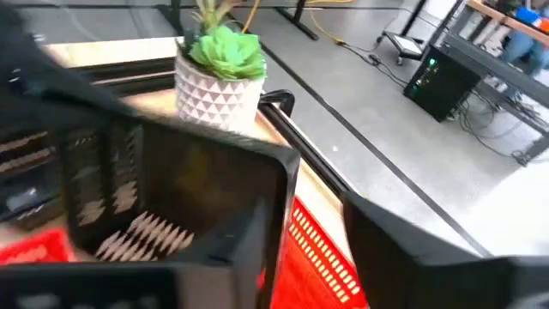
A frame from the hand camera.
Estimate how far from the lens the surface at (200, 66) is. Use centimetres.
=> About 36.8 cm
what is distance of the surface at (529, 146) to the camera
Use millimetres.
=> About 2455 mm
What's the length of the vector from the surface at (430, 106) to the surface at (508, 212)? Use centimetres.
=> About 107.5 cm
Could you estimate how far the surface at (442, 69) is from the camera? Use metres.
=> About 2.398 m
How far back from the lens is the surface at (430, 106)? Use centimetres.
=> About 254.3 cm
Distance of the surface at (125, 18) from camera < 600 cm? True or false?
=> True
